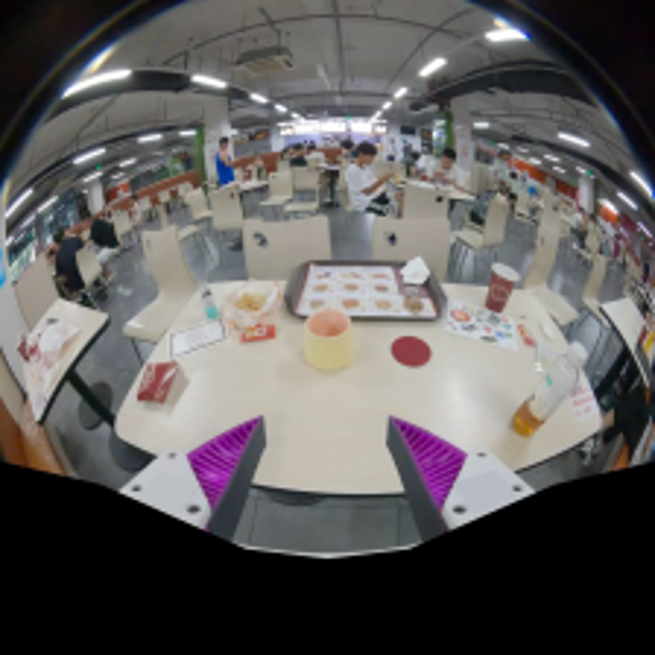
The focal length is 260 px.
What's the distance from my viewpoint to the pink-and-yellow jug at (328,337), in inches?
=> around 17.6 in
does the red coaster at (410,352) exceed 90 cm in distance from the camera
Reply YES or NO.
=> NO
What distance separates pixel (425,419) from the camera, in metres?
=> around 0.406 m
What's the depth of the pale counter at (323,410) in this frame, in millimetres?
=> around 435 mm
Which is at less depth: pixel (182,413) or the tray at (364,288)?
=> pixel (182,413)
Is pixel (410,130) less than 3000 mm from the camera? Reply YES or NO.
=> NO
